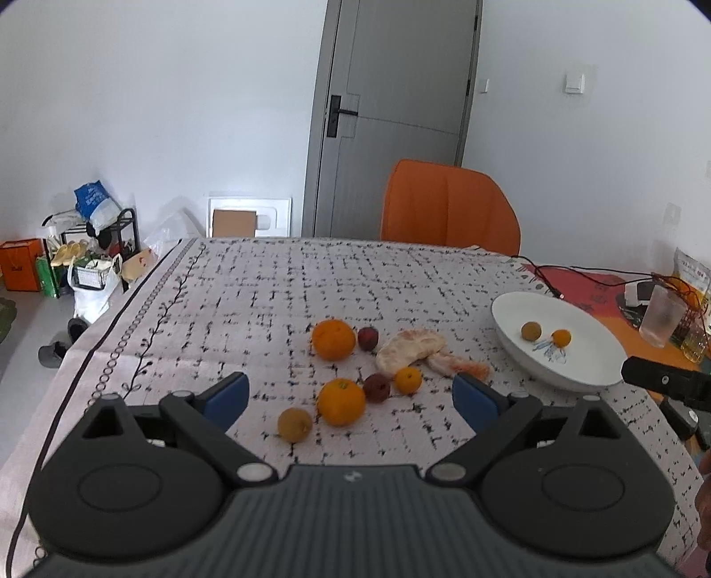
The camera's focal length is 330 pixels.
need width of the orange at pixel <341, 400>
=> About 3.7 centimetres across.
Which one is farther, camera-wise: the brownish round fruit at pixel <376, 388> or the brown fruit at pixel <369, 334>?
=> The brown fruit is more distant.
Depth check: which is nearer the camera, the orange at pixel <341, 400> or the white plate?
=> The orange is closest.
